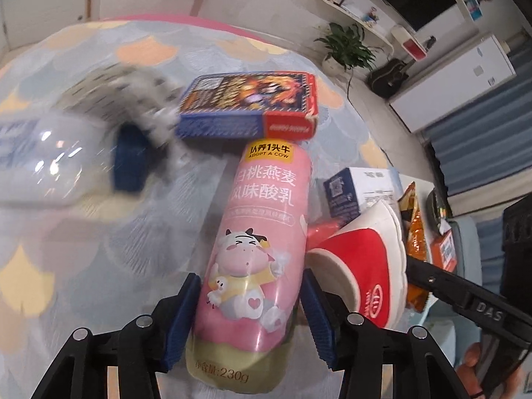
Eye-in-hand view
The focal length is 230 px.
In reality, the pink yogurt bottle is 4 centimeters wide.
